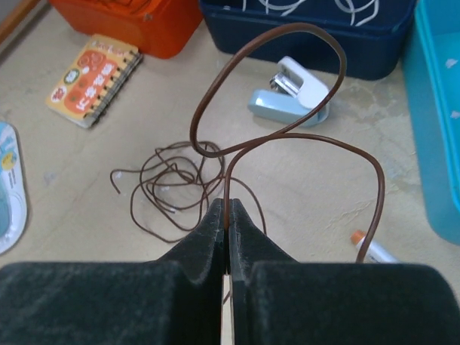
- Which one's nearer, the stapler at (284, 105) or the white marker at (378, 254)?
- The white marker
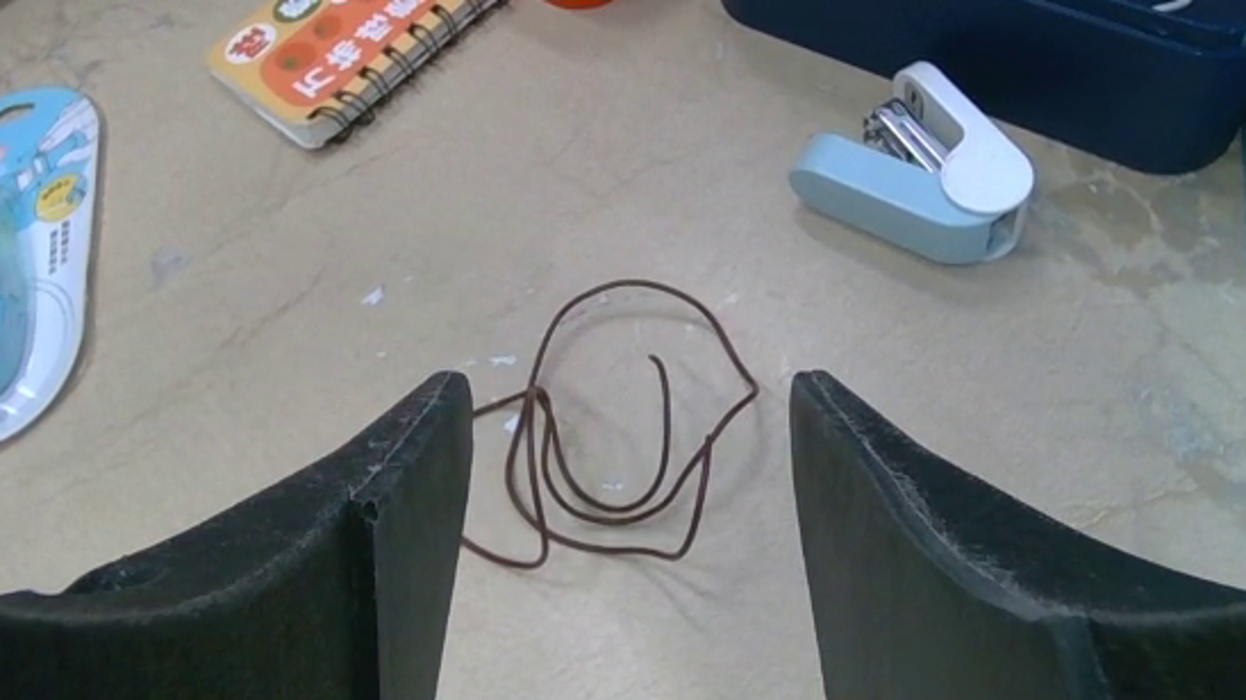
- Which one's nearer, the stapler at (931, 182) or the small notebook at (362, 21)?
- The stapler
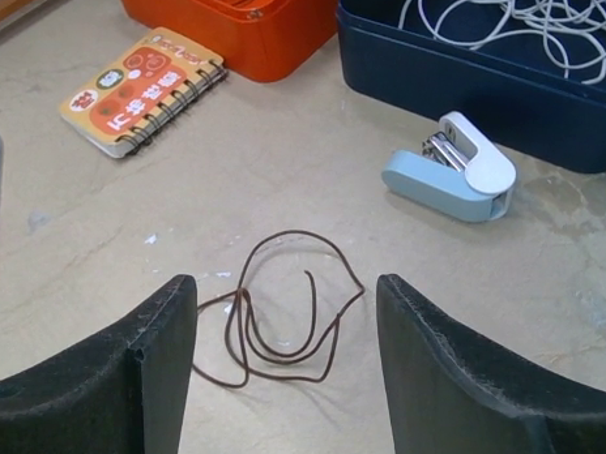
- Which one's nearer, the stapler at (459, 179) or the orange tray at (267, 31)?
- The stapler
